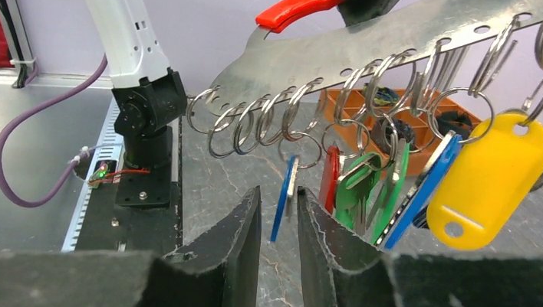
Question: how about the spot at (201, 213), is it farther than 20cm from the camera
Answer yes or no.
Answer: yes

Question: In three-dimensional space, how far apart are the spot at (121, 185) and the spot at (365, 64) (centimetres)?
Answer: 44.2

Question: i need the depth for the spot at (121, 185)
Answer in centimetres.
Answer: 47.0

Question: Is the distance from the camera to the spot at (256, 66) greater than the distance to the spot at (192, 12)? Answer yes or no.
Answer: no

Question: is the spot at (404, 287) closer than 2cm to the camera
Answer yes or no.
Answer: no

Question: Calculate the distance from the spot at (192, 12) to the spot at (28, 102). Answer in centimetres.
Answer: 35.2

